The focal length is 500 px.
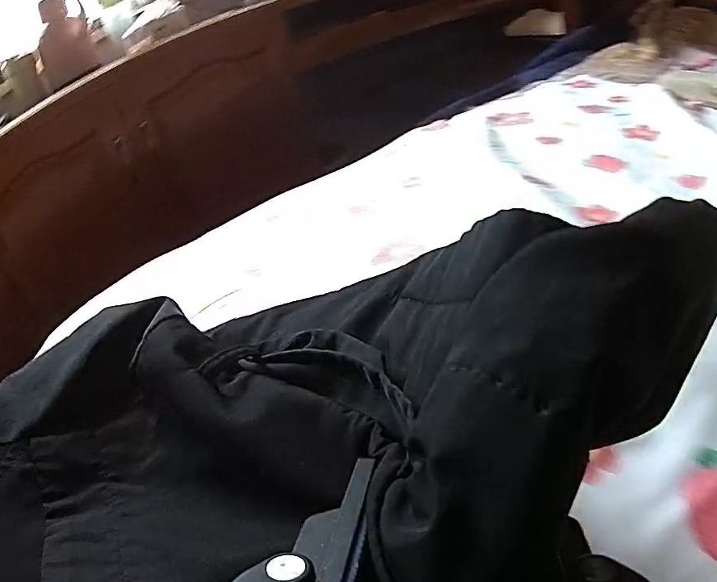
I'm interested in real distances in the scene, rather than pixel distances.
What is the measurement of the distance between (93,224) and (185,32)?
1.304 ft

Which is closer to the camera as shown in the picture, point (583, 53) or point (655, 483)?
point (655, 483)

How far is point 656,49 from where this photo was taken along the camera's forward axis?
814 mm

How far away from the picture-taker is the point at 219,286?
41.6 cm

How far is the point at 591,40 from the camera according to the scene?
89.4 cm

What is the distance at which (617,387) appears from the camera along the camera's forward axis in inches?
2.97

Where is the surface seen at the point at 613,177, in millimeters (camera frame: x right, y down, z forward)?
(233, -114, 418)

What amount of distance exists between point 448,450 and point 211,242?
0.450 metres

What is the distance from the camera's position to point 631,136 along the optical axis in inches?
19.28

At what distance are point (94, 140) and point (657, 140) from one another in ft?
2.922

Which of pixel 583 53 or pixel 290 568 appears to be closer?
pixel 290 568

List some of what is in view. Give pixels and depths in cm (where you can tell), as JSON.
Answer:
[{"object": "long wooden cabinet", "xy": [92, 166], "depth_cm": 81.7}, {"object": "garment", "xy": [294, 392]}]

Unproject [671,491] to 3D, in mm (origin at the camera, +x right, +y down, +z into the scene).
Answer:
(139, 88, 178)

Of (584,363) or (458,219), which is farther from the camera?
(458,219)

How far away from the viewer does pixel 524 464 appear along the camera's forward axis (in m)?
0.073

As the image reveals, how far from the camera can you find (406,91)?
122.4 centimetres

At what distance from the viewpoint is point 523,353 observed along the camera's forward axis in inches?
3.12

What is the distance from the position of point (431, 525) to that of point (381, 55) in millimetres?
1259
